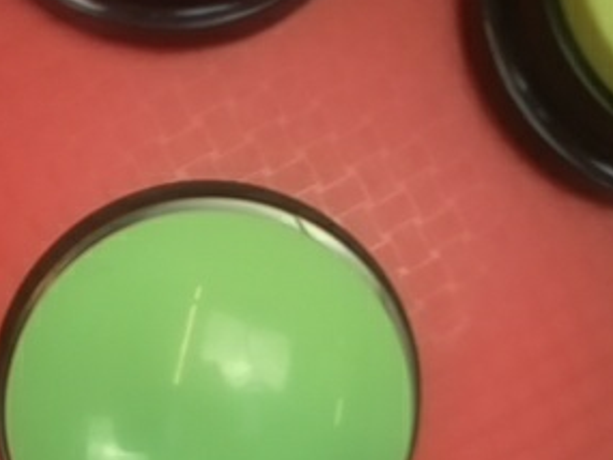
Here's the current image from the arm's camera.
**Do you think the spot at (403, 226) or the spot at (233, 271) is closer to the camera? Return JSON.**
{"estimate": "spot at (233, 271)"}

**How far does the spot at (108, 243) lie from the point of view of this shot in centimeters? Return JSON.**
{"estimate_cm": 11.9}

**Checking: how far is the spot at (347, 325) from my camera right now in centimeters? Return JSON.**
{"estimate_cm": 12.4}

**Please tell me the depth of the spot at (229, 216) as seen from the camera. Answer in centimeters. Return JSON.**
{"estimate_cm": 12.4}

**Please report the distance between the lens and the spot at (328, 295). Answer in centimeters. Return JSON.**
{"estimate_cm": 12.4}

